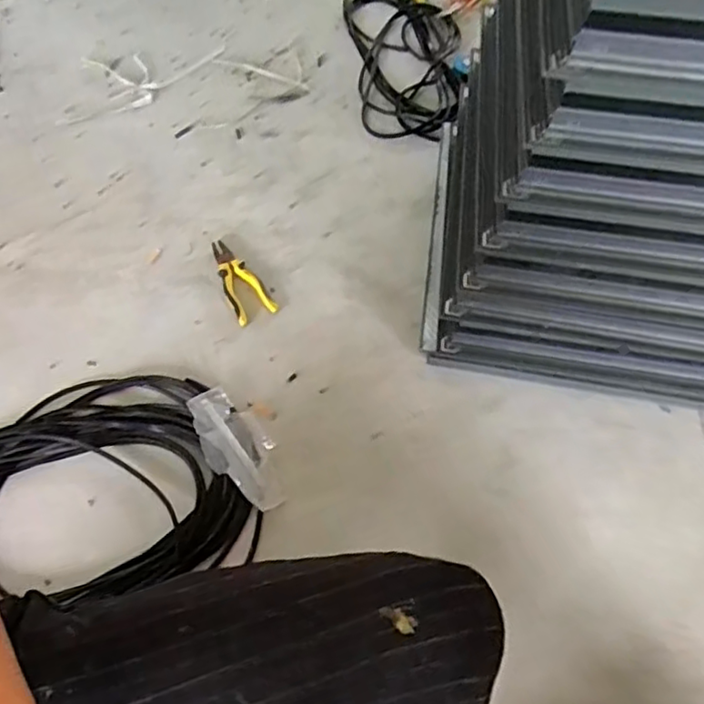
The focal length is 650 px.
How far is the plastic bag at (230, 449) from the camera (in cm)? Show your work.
Edges: (197, 394), (280, 505)
Real size parallel to the image plane ≈ 20.6 cm
Size in pixels = √((280 − 197)² + (505 − 394)²) = 139 px
Depth = focal length × real size ÷ size in pixels = 650 × 20.6 ÷ 139 = 96.3 cm
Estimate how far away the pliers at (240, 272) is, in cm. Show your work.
Edges: (211, 245), (248, 320)
Real size parallel to the image plane ≈ 15.0 cm
Size in pixels = √((248 − 211)² + (320 − 245)²) = 84 px
Depth = focal length × real size ÷ size in pixels = 650 × 15.0 ÷ 84 = 116.1 cm
